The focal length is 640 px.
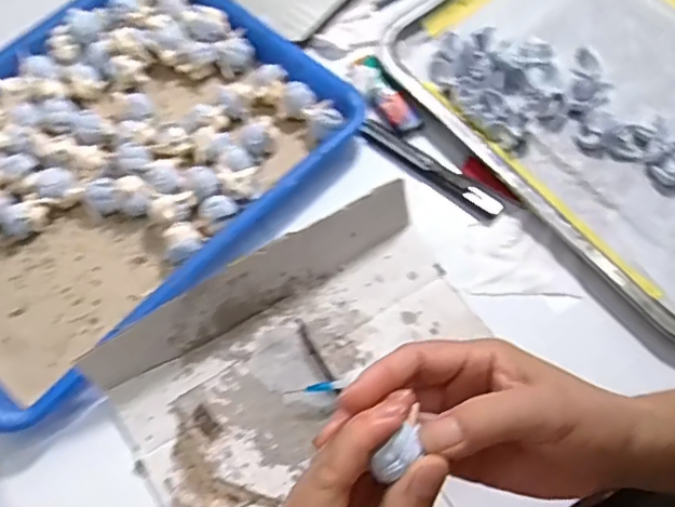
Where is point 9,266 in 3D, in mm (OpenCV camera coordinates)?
(-223, 11, 453)

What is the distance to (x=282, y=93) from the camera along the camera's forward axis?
493 mm

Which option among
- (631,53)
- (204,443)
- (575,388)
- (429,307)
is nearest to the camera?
(575,388)

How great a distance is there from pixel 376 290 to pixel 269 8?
0.263 m

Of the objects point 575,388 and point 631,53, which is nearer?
point 575,388

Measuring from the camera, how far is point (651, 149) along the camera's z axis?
0.453 m

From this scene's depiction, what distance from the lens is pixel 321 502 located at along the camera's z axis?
0.235m

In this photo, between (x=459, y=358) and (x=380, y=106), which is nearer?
(x=459, y=358)

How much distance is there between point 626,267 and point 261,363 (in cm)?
25.9

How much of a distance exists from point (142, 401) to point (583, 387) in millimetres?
270

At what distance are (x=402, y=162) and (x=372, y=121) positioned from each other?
0.135ft

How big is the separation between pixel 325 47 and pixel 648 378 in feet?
1.153

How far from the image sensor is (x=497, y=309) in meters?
0.435

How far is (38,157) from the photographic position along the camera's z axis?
0.472m

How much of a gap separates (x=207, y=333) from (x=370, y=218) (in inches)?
5.25

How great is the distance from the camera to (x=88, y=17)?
1.688ft

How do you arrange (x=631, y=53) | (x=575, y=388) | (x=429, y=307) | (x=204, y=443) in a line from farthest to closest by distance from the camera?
(x=631, y=53)
(x=429, y=307)
(x=204, y=443)
(x=575, y=388)

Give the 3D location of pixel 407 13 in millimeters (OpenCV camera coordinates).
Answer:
(57, -187, 520)

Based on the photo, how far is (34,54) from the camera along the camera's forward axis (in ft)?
1.677

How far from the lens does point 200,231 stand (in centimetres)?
45.5

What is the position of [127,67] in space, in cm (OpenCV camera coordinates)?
(-15.7, -13.8, 51.0)

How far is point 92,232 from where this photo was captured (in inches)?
18.24
